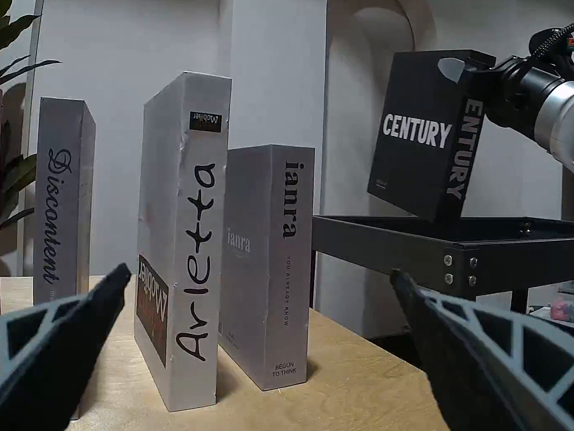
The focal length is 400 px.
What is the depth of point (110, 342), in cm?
43.2
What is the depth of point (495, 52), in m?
2.554
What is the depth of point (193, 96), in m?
0.312
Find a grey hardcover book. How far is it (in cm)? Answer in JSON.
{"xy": [267, 178], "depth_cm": 36.1}
